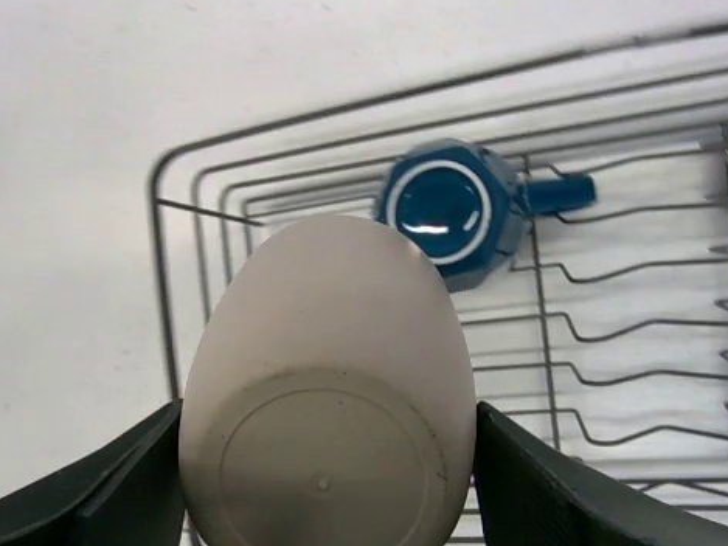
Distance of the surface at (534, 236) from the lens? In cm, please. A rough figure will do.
40 centimeters
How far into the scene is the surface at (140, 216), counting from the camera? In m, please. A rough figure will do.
0.47 meters
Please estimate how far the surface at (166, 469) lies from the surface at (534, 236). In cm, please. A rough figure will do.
33 centimeters
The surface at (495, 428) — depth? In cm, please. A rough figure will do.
11 centimeters
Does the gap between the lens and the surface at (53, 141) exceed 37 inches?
no
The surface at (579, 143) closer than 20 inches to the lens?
yes
